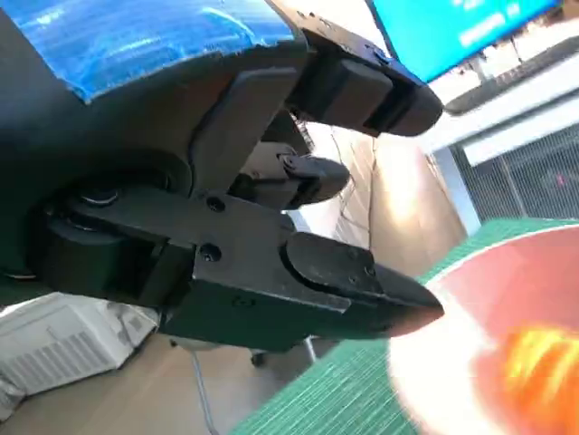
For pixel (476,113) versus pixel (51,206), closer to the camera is pixel (51,206).
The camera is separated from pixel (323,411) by 13.8 inches.
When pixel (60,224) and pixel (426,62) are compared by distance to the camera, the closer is pixel (60,224).
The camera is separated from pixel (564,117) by 33.2 inches.
